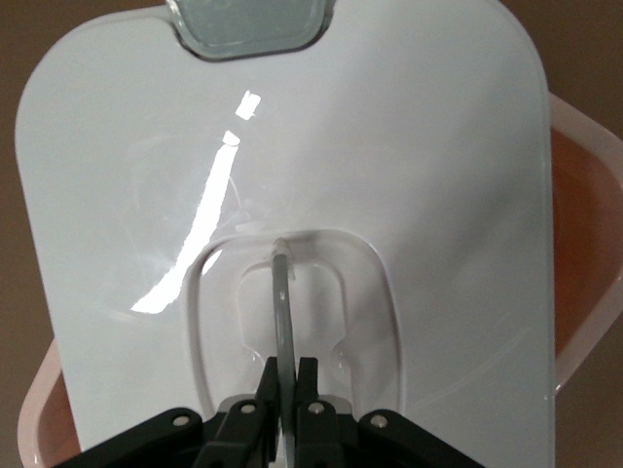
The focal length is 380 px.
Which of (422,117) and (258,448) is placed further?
(422,117)

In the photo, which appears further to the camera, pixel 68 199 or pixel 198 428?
pixel 68 199

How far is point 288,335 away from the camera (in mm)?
159

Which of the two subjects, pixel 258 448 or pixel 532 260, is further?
pixel 532 260

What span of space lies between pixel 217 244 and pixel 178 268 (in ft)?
0.074

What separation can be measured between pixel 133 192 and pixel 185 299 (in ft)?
0.188

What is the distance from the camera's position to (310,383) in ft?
0.451

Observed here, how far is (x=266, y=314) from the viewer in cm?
19.1

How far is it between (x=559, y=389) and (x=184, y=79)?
0.382 meters

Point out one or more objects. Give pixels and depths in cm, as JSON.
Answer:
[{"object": "grey clip", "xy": [248, 23], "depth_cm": 16.3}, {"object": "lid", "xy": [389, 146], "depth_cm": 17.6}]

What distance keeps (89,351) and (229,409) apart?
10.6 cm

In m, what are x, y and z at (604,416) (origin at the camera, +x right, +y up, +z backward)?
(0.259, -0.159, -0.335)

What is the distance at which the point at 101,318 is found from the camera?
18.2cm

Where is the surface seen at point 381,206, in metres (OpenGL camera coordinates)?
(0.032, 0.015, -0.181)

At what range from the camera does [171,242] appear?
18.3cm

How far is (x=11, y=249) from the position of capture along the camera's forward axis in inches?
13.50

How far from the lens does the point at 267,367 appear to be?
15.1 centimetres

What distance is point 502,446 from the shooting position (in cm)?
19.7
